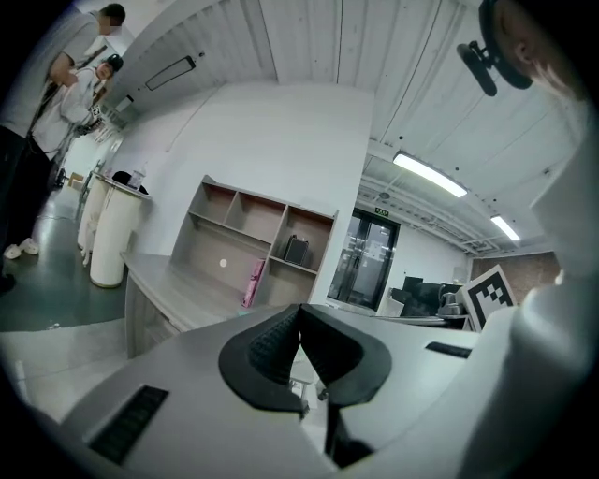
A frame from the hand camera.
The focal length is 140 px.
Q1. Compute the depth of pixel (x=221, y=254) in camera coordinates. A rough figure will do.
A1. In this image, the depth of pixel (x=221, y=254) is roughly 32 inches.

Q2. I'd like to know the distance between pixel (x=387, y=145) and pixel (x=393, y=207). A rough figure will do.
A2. Taking depth into account, pixel (x=387, y=145) and pixel (x=393, y=207) are 70 inches apart.

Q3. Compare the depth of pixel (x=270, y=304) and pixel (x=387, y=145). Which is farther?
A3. From the camera's viewpoint, the farther of pixel (x=270, y=304) and pixel (x=387, y=145) is pixel (x=387, y=145).

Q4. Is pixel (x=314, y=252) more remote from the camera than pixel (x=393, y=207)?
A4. no

